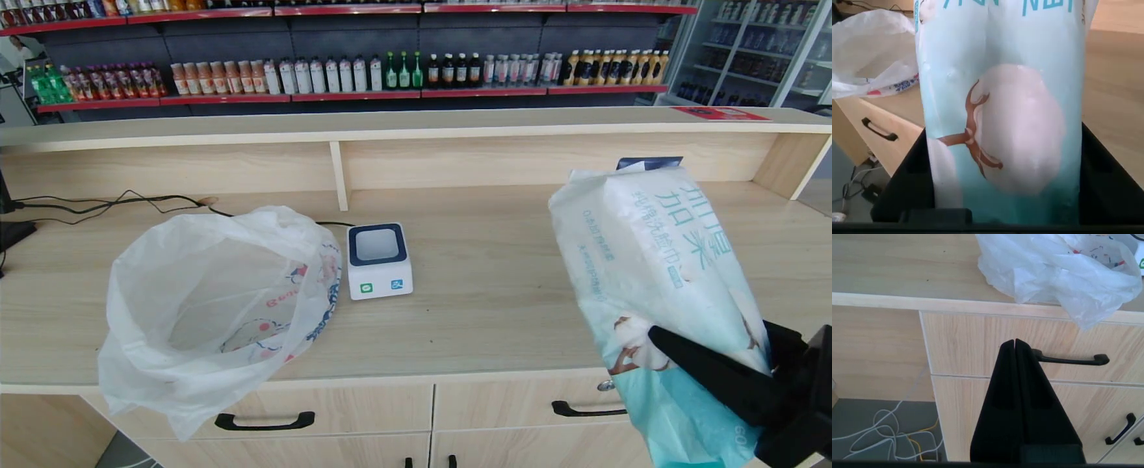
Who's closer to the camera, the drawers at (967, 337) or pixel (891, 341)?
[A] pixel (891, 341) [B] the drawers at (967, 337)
B
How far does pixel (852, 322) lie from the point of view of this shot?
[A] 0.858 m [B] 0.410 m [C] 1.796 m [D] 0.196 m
A
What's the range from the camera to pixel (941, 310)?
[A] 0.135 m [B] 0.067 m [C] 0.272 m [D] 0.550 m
C
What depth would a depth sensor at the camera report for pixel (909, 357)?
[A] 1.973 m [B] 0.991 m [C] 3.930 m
B
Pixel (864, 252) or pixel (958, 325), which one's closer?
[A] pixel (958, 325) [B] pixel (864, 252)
A
